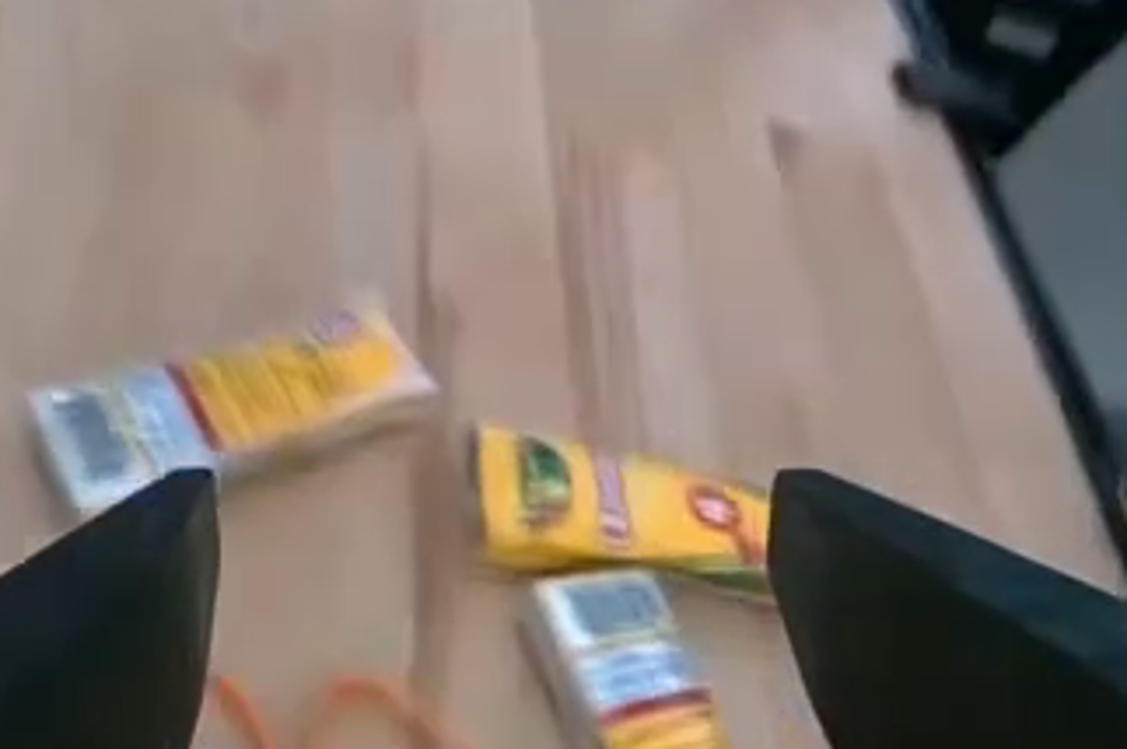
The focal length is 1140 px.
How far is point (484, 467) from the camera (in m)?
0.281
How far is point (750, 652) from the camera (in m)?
0.290
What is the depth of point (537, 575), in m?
0.283
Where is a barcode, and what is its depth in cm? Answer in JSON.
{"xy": [82, 414], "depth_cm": 25.6}
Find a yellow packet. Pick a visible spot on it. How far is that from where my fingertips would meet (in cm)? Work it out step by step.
Where the fingertips would meet: at (502, 508), depth ≈ 11.0 cm
Yellow packet: at (253, 404), depth ≈ 26.7 cm
Ahead = object depth − fingertip depth = 26.7 − 11.0 = 15.7 cm
Right of the fingertips ≈ -4.4 cm
Down from the fingertips ≈ 0.3 cm
Distance = √(ahead² + right² + down²) = √(15.7² + (-4.4)² + 0.3²) = 16.3 cm
